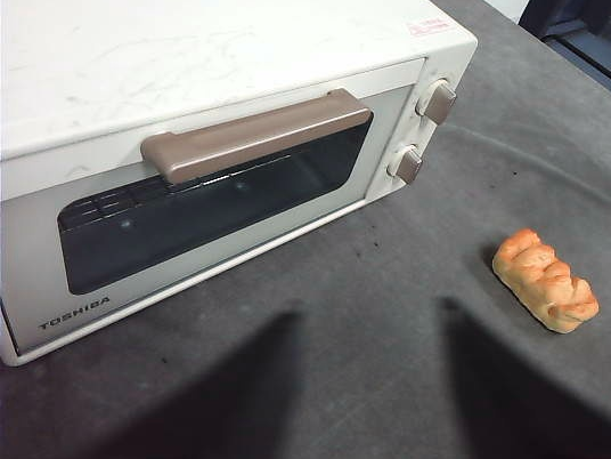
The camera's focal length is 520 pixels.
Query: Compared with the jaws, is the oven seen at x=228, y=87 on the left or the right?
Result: left
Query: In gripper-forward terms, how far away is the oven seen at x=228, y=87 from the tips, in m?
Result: 0.179
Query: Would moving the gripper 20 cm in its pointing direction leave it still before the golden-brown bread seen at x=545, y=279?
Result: yes
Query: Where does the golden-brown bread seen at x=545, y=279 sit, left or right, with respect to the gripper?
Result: right
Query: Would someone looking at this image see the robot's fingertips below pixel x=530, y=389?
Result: no
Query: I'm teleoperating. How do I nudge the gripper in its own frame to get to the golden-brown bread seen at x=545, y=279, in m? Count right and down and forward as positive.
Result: (0.164, 0.184, 0.333)
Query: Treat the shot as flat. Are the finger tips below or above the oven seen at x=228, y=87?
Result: below
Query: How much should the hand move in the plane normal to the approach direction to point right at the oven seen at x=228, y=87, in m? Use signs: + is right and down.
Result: (-0.080, -0.024)
